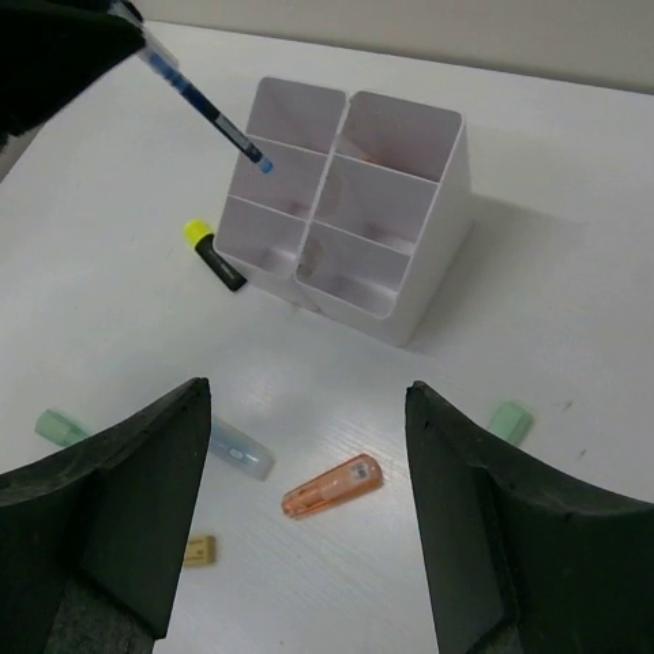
The orange marker — depth, in inches? Reply in plain English. It's about 16.8 inches away.
What lateral offset do the fingertips have to make up to be aligned with the orange marker, in inches? Reply in plain English. Best guess: 0.4 inches to the right.
